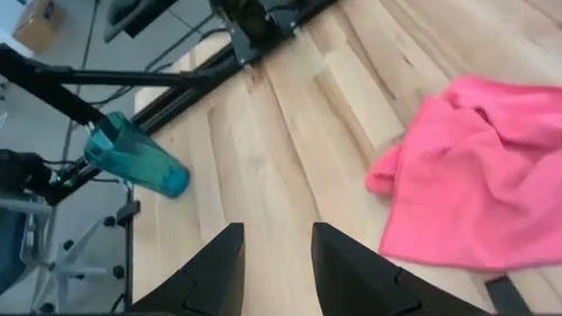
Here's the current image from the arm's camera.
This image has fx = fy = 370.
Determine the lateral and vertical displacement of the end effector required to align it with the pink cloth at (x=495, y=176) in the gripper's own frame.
21.7 centimetres right, then 6.3 centimetres down
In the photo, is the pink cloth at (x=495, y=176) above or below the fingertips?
above
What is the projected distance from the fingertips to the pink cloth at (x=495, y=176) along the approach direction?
21.8 centimetres
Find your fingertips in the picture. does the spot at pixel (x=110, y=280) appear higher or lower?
lower
